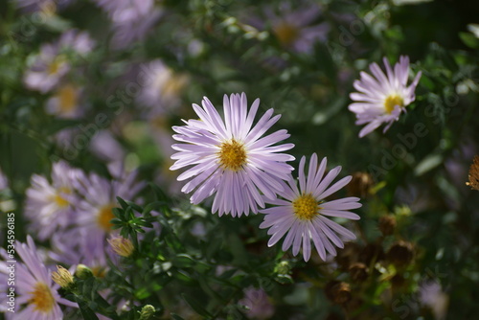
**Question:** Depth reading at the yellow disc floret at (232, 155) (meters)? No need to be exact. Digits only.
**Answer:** 0.21

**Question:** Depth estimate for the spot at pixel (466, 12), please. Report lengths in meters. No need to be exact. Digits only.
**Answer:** 0.29

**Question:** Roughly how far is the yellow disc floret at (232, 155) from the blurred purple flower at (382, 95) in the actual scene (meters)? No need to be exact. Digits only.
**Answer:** 0.05

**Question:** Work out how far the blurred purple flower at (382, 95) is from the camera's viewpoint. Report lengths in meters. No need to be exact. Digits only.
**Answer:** 0.23

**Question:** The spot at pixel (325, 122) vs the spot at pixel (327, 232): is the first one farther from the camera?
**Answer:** Yep.

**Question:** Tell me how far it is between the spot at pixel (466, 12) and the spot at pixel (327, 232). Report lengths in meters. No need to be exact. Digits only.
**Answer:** 0.12

